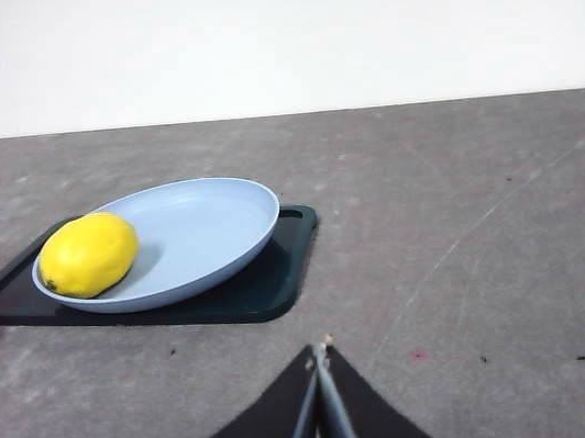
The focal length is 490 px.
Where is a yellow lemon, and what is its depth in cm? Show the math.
Location: (88, 253)
Endpoints: (67, 223), (107, 288)
Size in pixels = √((107 - 67)² + (288 - 223)²) = 76 px
True size ≈ 5.7 cm
Depth = focal length · true size / size in pixels = 490 · 5.7 / 76 = 36.8 cm
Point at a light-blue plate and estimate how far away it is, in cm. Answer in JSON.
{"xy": [206, 225], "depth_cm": 44.9}
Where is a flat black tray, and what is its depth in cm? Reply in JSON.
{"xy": [278, 288], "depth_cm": 36.7}
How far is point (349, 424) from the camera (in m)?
0.088
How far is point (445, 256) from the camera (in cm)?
38.6
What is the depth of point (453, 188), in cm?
48.3
